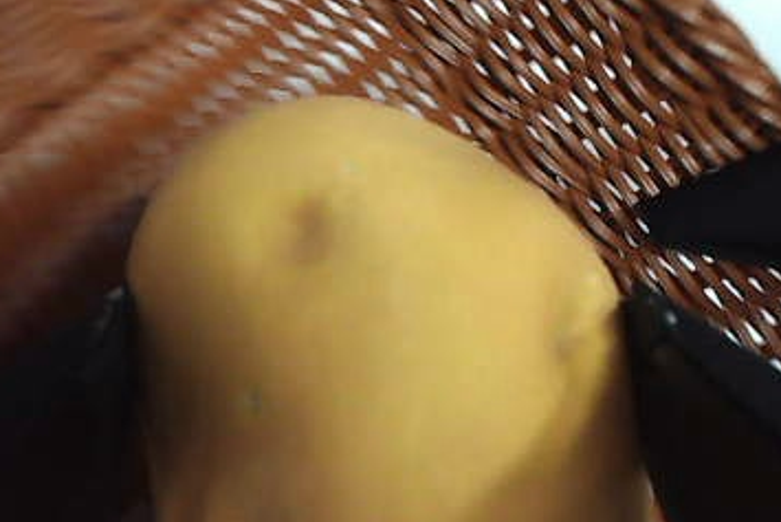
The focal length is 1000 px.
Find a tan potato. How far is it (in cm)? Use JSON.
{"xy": [379, 362], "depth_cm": 10.8}
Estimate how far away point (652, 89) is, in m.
0.25
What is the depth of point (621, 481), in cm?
11.9
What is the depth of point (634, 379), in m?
0.12
